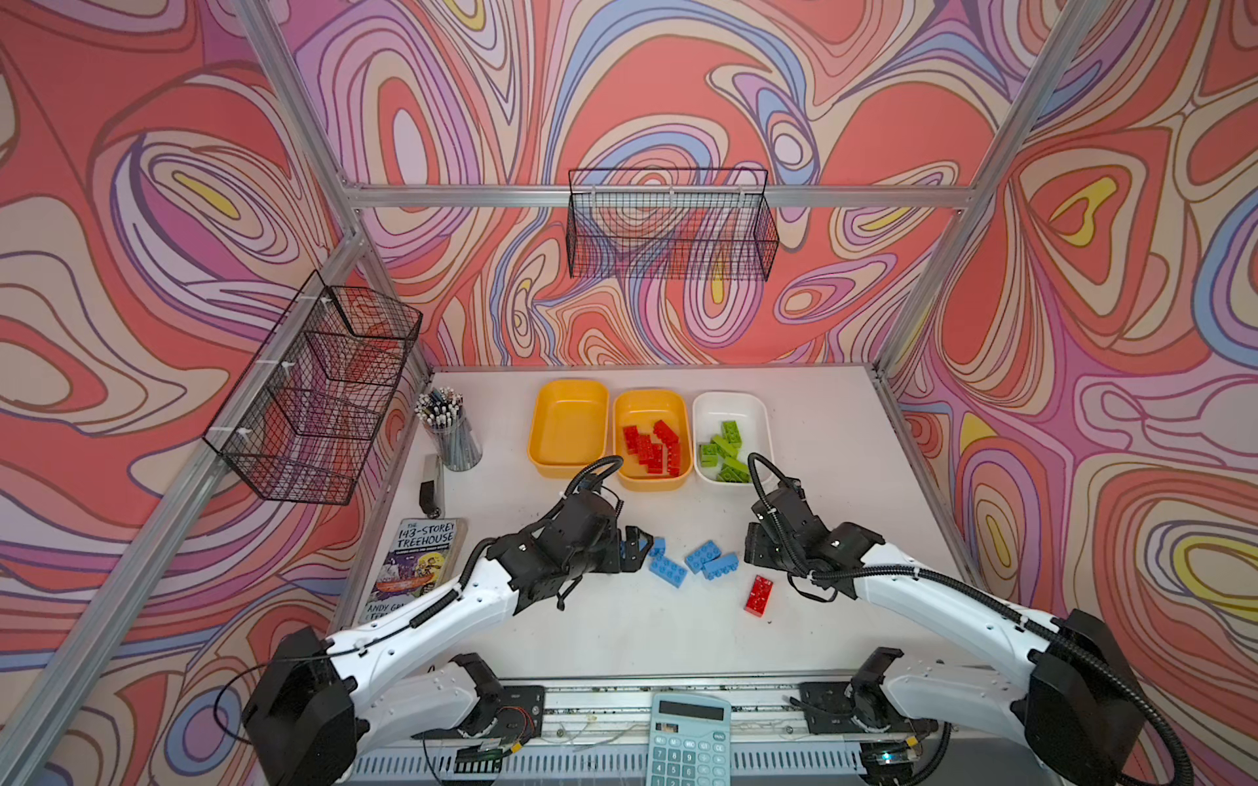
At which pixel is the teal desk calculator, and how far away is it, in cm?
(690, 732), 70.9 cm
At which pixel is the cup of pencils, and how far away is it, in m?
(441, 411), 0.915 m
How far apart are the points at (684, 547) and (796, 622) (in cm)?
23.2
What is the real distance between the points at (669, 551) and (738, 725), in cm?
30.1
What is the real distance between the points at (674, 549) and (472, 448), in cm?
47.6
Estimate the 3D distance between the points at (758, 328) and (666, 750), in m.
0.904
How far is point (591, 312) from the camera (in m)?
1.163
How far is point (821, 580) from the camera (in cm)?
59.4
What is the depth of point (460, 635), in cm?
49.7
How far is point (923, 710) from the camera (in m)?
0.594
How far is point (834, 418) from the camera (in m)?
1.140
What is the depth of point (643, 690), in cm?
77.7
